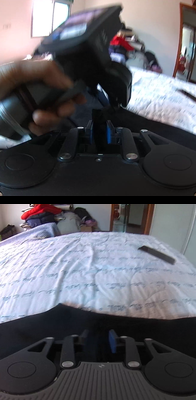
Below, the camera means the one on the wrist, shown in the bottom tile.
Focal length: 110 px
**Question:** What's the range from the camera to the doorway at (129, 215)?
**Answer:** approximately 289.5 centimeters

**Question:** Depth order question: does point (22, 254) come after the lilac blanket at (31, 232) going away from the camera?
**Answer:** nope

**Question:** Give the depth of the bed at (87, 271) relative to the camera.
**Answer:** approximately 29.2 centimeters

